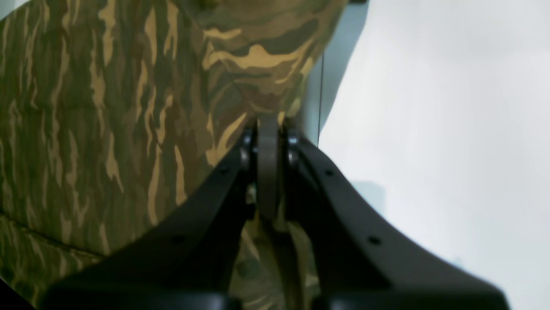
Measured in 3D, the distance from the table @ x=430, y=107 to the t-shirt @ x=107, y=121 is 0.299 m.
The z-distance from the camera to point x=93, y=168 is 0.259 m.
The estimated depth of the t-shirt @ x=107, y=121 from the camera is 0.249 m.
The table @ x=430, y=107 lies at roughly 0.164 m from the camera.
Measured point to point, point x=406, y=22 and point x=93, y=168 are 0.328 m apart.
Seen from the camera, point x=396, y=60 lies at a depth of 0.168 m.
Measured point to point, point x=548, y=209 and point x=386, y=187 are 0.097 m apart.
